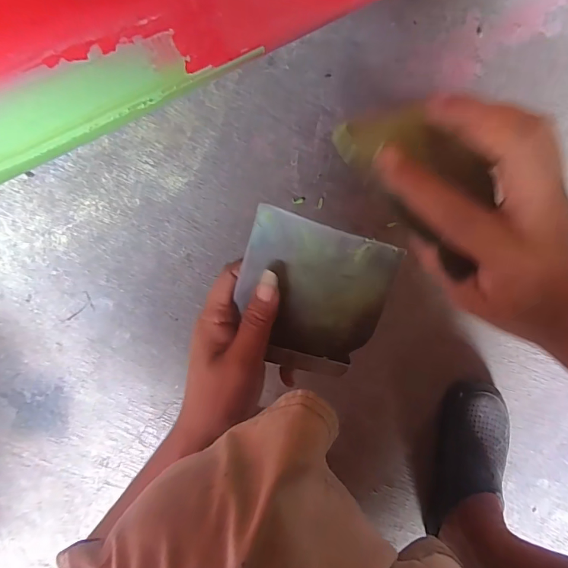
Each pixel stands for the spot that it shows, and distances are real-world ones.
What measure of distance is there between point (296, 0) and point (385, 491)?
642 mm

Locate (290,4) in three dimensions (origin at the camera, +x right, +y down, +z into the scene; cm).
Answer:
(0.4, -14.0, 20.1)

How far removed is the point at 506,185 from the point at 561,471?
0.664 meters

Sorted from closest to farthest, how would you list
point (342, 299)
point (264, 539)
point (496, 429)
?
point (264, 539) < point (342, 299) < point (496, 429)

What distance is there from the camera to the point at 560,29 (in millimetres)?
602

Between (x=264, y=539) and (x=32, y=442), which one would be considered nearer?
(x=264, y=539)

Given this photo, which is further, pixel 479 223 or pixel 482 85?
pixel 482 85

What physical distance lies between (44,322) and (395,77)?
0.622m

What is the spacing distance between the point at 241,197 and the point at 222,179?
0.037 meters

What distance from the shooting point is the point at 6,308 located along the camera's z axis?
570 mm

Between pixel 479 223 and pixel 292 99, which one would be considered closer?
pixel 479 223

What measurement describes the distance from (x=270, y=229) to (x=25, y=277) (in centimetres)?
44.2

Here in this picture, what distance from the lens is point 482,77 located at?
604 mm

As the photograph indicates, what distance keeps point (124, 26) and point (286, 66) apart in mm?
463

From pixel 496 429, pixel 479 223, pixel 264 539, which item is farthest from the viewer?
pixel 496 429

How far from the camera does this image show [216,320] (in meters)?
0.300

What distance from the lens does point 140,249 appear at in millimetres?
574

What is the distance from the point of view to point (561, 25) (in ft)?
1.971

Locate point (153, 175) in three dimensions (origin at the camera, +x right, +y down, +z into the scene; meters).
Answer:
(-0.182, -0.153, 0.575)

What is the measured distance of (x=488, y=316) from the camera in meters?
0.231

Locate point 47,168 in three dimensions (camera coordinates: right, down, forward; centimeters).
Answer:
(-32.1, -15.8, 56.4)

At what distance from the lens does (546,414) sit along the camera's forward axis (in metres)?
0.623

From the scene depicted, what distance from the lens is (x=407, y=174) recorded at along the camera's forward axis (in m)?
0.197
